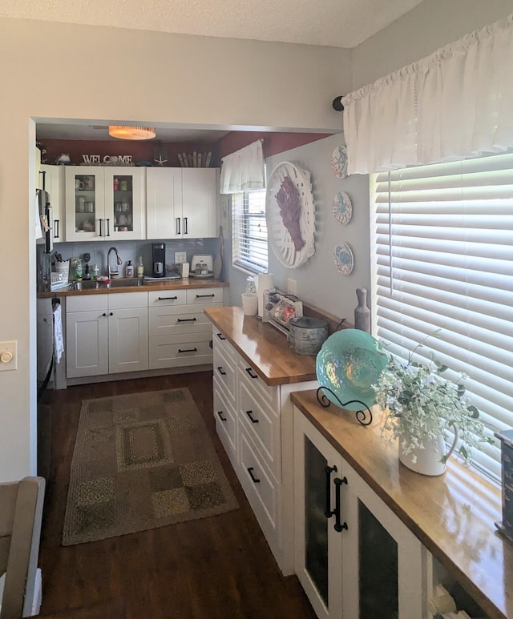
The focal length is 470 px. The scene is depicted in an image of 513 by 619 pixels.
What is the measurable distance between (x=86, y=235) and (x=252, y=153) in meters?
2.09

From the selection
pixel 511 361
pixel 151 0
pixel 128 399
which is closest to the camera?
pixel 511 361

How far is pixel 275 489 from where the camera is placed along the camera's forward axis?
2.22 m

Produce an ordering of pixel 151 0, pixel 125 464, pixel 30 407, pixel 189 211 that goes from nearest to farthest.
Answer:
pixel 151 0 → pixel 30 407 → pixel 125 464 → pixel 189 211

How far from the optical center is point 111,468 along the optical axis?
3.13 m

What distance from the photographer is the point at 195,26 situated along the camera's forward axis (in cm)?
200

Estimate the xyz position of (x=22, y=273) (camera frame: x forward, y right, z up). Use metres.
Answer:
(1.99, -0.98, 0.15)

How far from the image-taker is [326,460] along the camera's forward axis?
5.92ft

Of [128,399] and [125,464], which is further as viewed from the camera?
[128,399]

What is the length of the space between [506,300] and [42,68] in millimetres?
1971

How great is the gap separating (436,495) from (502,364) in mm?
465

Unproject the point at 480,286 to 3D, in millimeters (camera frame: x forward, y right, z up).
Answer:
(1566, 742, 77)

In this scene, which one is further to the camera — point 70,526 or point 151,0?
point 70,526

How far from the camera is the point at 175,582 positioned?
2.17 metres

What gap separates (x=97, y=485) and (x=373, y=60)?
9.20 ft

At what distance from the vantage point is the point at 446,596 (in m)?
1.17

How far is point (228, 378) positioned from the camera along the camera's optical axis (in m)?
3.03

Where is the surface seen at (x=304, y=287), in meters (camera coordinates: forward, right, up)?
(3.03, 0.31, 0.14)

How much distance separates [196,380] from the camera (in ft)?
15.8

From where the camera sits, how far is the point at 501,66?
52.6 inches

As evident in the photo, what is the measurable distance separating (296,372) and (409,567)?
997mm

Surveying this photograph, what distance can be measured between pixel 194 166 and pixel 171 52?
3.11 m

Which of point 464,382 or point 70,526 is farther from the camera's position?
point 70,526
